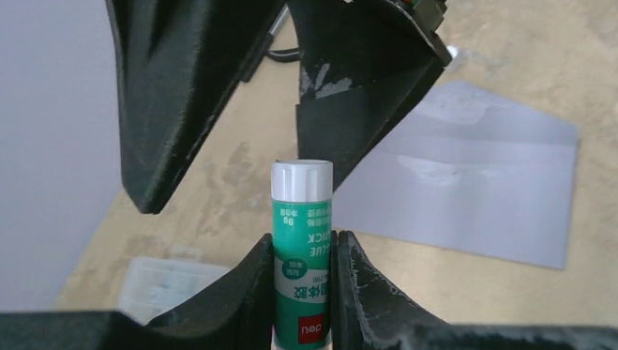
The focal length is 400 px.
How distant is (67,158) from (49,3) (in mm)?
190

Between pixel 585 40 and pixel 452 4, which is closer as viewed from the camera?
pixel 585 40

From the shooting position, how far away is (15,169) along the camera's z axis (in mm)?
504

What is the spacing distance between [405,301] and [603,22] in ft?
1.430

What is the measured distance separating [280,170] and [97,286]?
51.0 centimetres

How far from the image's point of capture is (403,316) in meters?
0.079

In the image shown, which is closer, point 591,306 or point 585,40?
point 591,306

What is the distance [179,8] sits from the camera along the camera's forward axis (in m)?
0.089

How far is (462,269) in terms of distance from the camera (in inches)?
13.53

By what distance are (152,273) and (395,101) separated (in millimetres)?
387

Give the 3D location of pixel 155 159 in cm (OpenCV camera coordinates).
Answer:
(-3.5, -0.4, 9.3)

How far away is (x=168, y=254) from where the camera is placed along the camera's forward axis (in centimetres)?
50.3

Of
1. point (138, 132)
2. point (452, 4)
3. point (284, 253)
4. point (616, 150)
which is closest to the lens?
point (138, 132)

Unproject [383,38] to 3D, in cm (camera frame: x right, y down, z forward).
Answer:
(3.0, -5.5, 15.9)

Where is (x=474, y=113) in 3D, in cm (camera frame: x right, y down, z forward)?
(16.2, -6.0, 38.2)

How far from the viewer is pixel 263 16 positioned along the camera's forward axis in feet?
0.274

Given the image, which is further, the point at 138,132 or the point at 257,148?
the point at 257,148

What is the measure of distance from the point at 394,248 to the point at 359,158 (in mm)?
238

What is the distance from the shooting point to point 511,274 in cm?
32.4

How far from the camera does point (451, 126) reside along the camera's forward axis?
0.395 metres

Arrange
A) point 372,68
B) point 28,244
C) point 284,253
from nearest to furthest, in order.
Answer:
point 284,253
point 372,68
point 28,244

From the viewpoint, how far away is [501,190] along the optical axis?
353mm
